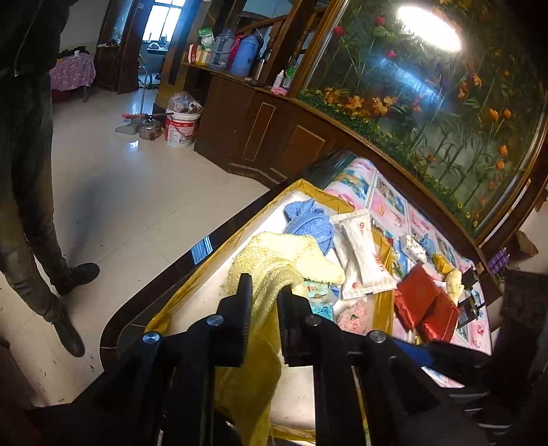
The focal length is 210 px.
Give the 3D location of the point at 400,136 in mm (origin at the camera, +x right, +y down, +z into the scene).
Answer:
(919, -592, 1102)

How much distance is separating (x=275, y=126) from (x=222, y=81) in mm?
535

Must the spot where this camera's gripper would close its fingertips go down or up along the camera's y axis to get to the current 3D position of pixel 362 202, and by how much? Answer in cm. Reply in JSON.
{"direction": "up", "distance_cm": 8.7}

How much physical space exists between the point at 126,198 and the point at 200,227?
0.544 metres

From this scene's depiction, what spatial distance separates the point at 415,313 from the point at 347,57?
1.507 metres

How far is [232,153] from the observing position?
61.63 inches

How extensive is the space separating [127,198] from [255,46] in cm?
140.1

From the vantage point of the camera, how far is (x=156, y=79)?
276.6 cm

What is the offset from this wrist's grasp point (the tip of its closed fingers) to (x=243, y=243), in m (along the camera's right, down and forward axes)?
(-0.021, -0.015, 0.099)

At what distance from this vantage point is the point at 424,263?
1.186 feet

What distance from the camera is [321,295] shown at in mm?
190

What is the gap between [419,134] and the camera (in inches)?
40.30

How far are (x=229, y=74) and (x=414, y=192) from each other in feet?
5.068

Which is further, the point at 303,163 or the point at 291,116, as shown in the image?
the point at 303,163

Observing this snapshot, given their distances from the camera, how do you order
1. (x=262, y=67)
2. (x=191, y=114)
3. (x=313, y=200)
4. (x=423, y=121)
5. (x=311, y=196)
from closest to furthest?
(x=313, y=200) → (x=311, y=196) → (x=423, y=121) → (x=262, y=67) → (x=191, y=114)

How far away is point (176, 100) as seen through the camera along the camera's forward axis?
1.483 metres

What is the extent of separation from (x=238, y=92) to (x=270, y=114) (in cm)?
27.7

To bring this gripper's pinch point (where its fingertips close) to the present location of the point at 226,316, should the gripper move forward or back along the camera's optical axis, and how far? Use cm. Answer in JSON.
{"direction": "back", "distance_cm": 5.0}

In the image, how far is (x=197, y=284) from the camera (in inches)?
6.31

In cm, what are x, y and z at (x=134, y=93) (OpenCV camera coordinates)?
(-201.8, -207.0, 237.8)

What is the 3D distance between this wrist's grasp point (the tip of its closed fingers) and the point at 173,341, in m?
0.073

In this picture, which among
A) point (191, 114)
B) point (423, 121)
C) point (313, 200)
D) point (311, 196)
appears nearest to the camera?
point (313, 200)

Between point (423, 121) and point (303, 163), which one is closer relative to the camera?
point (423, 121)

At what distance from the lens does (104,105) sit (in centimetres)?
187.1

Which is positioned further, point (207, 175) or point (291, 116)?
point (207, 175)

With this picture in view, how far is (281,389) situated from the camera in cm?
13.9

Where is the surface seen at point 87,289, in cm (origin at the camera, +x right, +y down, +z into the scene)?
(-83.1, 30.4, 70.4)
